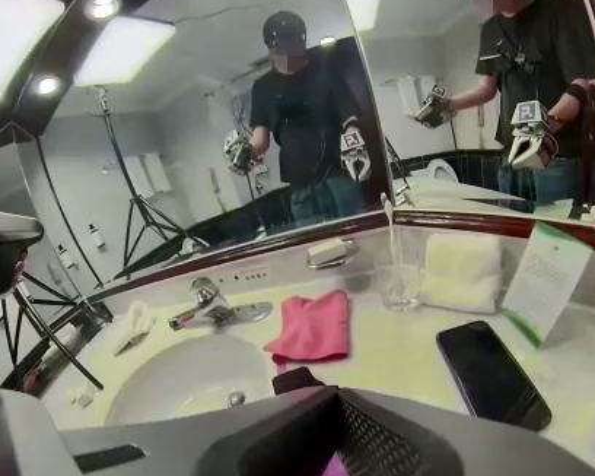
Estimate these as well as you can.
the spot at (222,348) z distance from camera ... 42.2 centimeters
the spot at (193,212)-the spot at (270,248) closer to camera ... the spot at (270,248)
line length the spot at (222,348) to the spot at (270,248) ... 24.2 centimeters
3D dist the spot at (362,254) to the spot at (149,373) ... 58.2 centimeters
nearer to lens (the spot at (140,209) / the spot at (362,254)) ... the spot at (362,254)
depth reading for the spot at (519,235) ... 22.5 centimeters
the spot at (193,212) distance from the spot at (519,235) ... 247.2 centimeters
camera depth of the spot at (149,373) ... 43.6 centimeters
